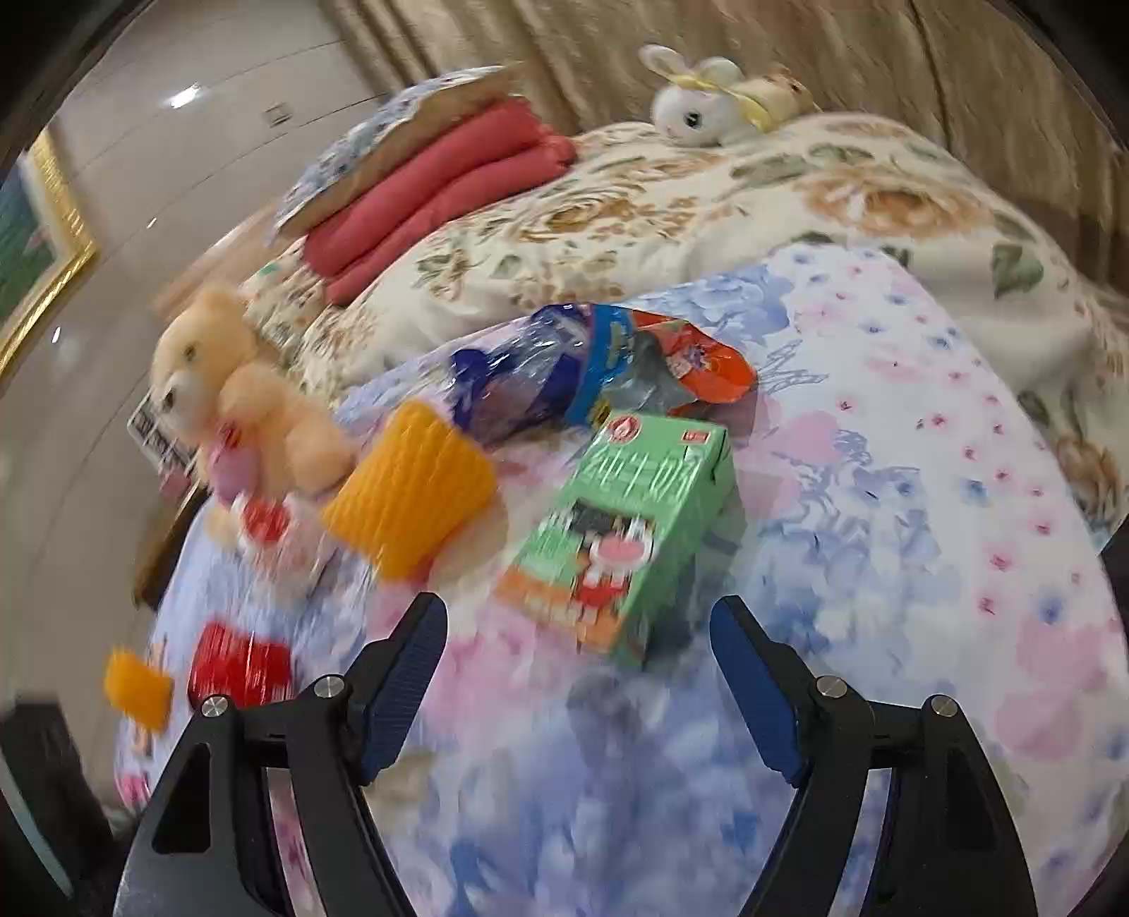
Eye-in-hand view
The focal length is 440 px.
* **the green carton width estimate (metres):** 0.05
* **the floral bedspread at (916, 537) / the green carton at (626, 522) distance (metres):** 0.10
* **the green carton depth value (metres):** 0.13
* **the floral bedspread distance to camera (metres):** 0.11
